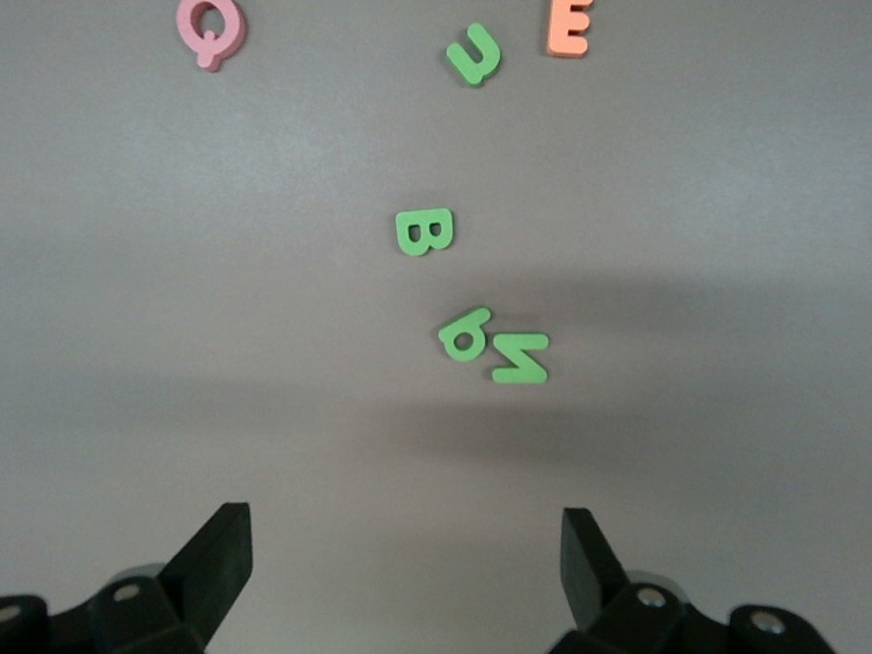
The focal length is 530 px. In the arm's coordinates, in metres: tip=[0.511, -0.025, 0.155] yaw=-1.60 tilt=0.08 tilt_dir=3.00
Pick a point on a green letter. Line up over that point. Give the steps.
Green letter: pixel (510, 346)
Going straight down, the gripper lands at: (425, 390)
Gap right in the image ≈ 0.050 m
Gap up in the image ≈ 0.027 m
Image right, in the arm's axes = (cos(yaw), sin(yaw)) = (cos(-1.60), sin(-1.60)) = (-0.029, -1.000)
Image up, in the arm's axes = (-sin(yaw), cos(yaw)) = (1.000, -0.029)
Move = gap right · image right + gap up · image up = 0.050 · (-0.029, -1.000) + 0.027 · (1.000, -0.029) = (0.026, -0.051) m
New position = tip + move = (0.511, -0.025) + (0.026, -0.051) = (0.537, -0.076) m
Length of the move = √(0.026² + (-0.051)²) = 0.057 m
Lined up before moving (within 0.02 m)? 0.057 ≥ 0.02, so no
